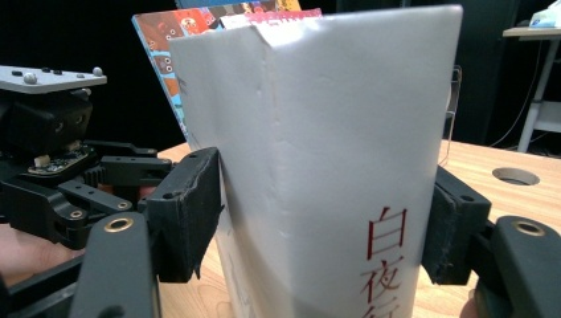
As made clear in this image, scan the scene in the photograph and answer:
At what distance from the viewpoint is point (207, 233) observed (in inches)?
3.34

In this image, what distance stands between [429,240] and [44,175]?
0.199m

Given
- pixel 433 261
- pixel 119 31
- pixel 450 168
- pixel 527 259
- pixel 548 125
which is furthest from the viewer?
pixel 548 125

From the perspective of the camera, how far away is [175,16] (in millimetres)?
353

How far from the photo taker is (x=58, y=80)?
0.164 m

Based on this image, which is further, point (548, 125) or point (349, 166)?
point (548, 125)

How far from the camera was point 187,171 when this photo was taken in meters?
0.083

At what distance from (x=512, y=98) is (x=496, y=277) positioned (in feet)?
6.387

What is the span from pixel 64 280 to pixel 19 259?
5.80 inches

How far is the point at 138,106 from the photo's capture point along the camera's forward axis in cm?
93.9

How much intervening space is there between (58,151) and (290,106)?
0.193 meters

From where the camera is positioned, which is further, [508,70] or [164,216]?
[508,70]

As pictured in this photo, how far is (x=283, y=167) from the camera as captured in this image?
0.226ft

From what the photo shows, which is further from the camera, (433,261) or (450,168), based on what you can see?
(450,168)

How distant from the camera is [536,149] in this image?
166.0 centimetres

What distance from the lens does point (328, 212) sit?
0.073m

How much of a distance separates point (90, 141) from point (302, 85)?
0.219 meters

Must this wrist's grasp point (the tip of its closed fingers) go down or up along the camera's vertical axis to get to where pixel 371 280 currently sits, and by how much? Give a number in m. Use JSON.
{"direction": "down", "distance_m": 0.029}

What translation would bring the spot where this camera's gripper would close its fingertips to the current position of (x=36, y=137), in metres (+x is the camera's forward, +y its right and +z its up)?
(0.051, -0.148, 0.019)

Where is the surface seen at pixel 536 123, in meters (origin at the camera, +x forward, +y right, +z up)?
(1.448, 1.304, 0.177)

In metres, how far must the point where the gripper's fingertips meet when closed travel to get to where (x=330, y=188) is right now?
0.042

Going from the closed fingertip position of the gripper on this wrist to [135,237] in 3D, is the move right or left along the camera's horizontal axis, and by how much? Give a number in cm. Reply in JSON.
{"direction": "left", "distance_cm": 4.0}

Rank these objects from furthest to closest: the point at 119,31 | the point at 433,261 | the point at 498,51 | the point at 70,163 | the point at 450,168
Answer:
the point at 498,51
the point at 119,31
the point at 450,168
the point at 70,163
the point at 433,261

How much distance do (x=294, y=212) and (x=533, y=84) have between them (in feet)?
6.695

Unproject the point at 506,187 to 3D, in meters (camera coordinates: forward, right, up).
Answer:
(0.361, 0.286, -0.036)

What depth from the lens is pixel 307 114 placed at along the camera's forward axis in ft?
0.208

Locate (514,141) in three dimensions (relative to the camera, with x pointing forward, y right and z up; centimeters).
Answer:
(168.8, 138.8, 10.5)
